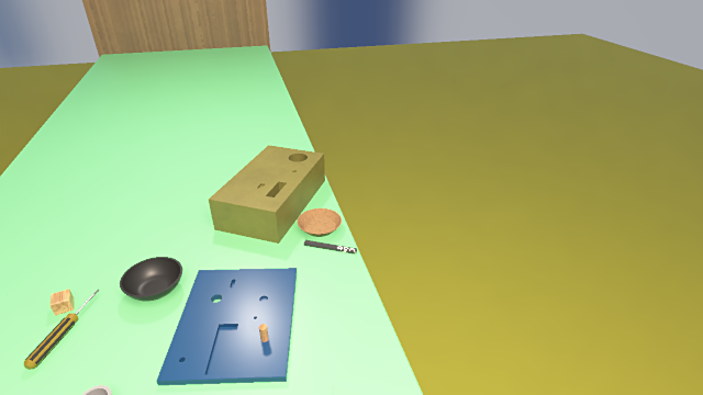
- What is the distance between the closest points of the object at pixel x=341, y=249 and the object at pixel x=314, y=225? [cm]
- 1 cm.
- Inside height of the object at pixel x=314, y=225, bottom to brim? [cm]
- 1 cm.
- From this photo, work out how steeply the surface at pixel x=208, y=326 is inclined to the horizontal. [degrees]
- 0°.
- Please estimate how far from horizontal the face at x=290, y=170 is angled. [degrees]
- 0°.
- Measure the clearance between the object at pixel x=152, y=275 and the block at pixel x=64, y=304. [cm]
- 6 cm.
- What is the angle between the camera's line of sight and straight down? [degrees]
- 58°.
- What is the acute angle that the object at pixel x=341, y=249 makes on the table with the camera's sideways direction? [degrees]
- 14°.
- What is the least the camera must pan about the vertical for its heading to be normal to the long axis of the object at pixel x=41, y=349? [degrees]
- 81°.
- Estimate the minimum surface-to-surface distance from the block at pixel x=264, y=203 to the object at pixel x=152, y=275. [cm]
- 10 cm.
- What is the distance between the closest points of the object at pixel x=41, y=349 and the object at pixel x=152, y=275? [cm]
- 4 cm.
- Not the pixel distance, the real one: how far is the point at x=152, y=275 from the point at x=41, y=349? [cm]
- 15 cm.
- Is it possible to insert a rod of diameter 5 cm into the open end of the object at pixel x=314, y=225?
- Yes.
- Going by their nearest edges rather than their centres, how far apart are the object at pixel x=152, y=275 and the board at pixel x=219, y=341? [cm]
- 2 cm.
